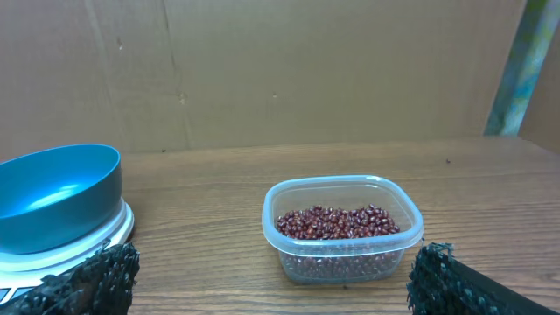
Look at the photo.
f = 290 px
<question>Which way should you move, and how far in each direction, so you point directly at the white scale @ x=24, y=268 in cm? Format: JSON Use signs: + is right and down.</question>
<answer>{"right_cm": -26.5, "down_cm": 15.7}</answer>
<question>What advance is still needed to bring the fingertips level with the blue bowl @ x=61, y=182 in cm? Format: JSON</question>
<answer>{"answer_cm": 27.2}</answer>
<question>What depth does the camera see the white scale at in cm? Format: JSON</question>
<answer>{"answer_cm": 29.3}</answer>
